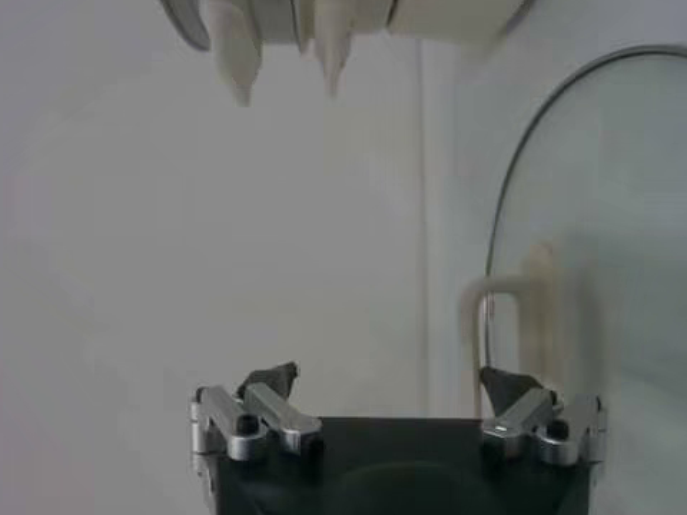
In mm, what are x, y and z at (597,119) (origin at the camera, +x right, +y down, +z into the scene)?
(130, -70, 232)

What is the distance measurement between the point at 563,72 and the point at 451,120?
21.1cm

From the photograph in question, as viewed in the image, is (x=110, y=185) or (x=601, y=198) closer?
(x=601, y=198)

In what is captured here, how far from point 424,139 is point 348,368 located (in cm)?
31.3

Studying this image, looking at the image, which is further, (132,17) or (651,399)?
(132,17)

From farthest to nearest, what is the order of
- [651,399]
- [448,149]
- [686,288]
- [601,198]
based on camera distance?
[448,149], [601,198], [651,399], [686,288]

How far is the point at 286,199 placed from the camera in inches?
24.16

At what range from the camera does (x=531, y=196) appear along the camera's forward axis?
0.306m

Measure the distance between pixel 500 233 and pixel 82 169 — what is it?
0.532m

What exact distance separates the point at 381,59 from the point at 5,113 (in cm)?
48.2

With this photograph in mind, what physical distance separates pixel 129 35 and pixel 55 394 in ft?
1.551

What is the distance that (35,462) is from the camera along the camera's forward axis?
25.25 inches

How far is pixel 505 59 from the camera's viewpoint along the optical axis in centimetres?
33.0

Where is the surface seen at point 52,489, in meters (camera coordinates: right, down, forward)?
(-0.386, 0.308, 0.643)

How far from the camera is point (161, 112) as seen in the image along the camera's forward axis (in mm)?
612

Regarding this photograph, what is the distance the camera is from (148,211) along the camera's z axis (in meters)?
0.619

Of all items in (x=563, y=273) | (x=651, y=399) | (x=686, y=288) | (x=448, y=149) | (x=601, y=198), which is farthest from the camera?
(x=448, y=149)

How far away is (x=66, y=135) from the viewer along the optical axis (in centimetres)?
61.7

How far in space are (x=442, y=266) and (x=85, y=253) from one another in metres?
0.456

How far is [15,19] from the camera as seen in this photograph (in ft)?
1.995

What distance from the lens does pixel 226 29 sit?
0.256 meters

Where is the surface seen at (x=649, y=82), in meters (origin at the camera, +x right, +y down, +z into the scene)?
(0.133, -0.076, 0.195)

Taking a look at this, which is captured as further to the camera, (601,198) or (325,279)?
(325,279)
